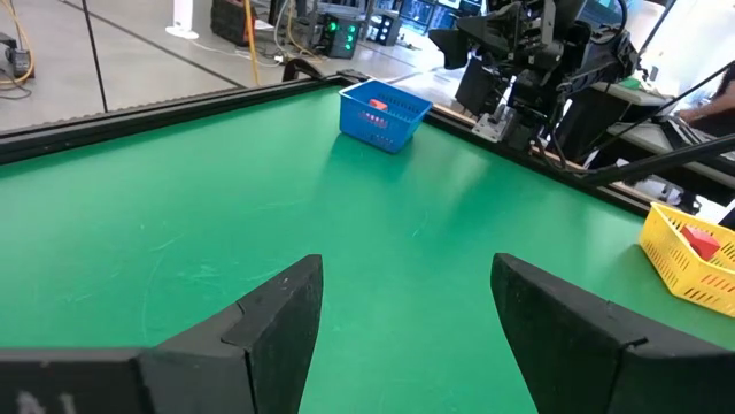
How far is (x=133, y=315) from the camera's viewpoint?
8.78 inches

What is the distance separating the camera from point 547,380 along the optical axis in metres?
0.077

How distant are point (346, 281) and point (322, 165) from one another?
18.9cm

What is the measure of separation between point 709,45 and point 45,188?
141.39 inches

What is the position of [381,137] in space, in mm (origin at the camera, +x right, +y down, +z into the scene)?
(16, -101, 518)

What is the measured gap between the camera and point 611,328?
6.3 cm

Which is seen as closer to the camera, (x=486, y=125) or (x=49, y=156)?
(x=49, y=156)

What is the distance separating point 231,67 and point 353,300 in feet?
10.677

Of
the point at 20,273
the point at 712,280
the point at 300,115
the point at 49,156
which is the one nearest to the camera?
the point at 20,273

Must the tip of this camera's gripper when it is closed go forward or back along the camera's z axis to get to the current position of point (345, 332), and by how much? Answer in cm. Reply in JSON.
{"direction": "forward", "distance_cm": 14.8}

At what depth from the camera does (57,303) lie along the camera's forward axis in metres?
0.216

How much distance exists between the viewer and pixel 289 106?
1.885 ft

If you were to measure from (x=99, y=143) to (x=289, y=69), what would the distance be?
1.314 feet

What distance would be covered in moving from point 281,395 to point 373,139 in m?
0.471

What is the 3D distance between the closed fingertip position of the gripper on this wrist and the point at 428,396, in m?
0.163

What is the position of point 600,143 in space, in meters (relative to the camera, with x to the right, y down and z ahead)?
(0.563, -0.165, 0.906)

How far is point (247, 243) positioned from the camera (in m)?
0.303

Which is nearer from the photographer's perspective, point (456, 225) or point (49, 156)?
point (49, 156)

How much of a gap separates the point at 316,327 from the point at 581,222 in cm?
53.5

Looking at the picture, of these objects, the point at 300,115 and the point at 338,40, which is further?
the point at 338,40

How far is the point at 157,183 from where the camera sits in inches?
13.11

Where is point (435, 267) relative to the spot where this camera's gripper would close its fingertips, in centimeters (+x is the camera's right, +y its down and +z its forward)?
(5.1, 3.4, 23.8)

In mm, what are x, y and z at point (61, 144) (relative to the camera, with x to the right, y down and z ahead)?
(-276, -59, 328)

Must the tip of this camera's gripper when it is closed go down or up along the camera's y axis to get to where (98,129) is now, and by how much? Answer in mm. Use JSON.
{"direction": "up", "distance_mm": 96}

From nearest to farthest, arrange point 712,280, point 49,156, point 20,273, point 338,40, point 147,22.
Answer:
point 20,273, point 49,156, point 712,280, point 147,22, point 338,40

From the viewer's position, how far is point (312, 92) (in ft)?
2.172

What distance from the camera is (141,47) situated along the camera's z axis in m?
2.833
